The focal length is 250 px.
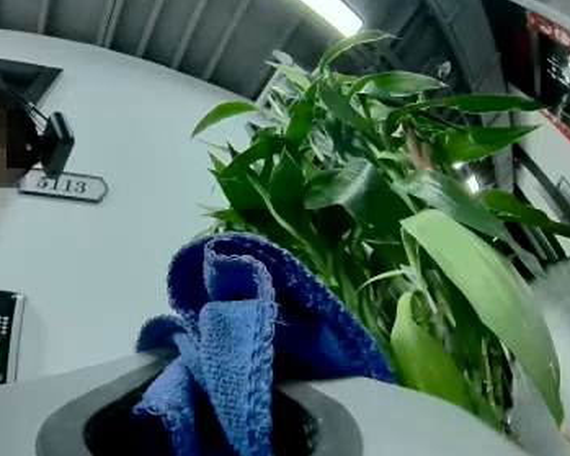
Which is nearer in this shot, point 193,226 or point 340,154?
point 340,154

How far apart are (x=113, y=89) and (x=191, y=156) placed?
24.04 inches

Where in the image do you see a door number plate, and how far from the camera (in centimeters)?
(61,187), 48.1 centimeters

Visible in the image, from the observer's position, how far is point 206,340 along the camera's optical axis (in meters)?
0.078

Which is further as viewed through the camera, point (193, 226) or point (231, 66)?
point (231, 66)

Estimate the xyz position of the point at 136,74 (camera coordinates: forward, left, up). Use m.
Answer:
(1.171, 0.853, 0.965)

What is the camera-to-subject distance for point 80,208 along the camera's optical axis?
1.626ft

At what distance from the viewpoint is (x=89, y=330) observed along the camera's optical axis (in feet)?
1.189

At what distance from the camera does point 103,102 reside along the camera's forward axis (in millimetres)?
821

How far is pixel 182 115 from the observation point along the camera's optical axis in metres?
1.137

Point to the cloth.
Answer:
(231, 344)

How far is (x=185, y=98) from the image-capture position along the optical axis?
130.2 cm

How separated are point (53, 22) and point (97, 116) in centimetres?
123.1

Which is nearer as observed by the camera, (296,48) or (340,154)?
(340,154)

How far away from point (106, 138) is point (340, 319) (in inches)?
37.92

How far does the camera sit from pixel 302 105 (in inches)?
13.51

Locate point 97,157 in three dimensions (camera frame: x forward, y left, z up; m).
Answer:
(0.624, 0.593, 0.234)

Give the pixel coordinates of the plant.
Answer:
(405, 180)

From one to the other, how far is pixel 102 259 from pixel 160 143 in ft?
1.956

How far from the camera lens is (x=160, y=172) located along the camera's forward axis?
76.9 cm
